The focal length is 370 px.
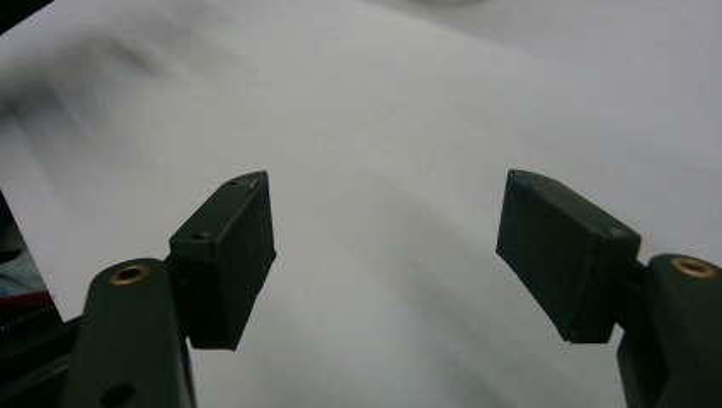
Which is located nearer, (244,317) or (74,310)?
(244,317)

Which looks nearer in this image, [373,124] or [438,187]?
[438,187]

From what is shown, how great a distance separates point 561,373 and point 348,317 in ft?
0.270

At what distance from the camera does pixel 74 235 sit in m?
0.233

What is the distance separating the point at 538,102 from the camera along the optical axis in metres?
0.192

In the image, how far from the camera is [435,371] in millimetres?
139

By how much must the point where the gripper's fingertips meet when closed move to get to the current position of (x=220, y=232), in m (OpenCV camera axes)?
(-0.036, -0.001, -0.041)

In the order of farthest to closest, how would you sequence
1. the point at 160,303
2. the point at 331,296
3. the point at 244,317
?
the point at 331,296 → the point at 244,317 → the point at 160,303

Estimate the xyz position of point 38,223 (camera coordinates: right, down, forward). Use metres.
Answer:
(-0.219, 0.014, 0.249)

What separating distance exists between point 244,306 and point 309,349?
8.3 cm

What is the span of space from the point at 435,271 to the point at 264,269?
0.281ft

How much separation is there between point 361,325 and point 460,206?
0.070 meters

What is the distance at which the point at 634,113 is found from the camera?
0.573ft

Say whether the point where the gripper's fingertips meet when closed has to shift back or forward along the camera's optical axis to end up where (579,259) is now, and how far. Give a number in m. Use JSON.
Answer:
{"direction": "back", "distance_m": 0.038}

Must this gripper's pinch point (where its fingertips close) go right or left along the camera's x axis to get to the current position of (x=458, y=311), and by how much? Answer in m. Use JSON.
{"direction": "right", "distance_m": 0.031}

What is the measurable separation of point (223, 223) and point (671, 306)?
0.264 feet

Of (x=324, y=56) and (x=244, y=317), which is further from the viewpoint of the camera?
(x=324, y=56)

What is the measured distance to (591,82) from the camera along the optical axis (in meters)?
0.190

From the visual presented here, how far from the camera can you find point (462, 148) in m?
0.189

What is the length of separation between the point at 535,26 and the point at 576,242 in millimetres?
196

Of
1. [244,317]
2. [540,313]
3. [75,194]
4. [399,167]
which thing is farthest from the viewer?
[75,194]

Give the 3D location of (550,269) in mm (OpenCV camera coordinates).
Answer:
(44, 15, 85)

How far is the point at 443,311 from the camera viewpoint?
0.150 m

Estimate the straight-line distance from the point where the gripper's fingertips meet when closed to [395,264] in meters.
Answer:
0.059

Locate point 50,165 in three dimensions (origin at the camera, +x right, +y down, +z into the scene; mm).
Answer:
(-237, -29, 281)

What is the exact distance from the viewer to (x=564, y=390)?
0.412ft

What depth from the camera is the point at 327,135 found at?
0.717ft
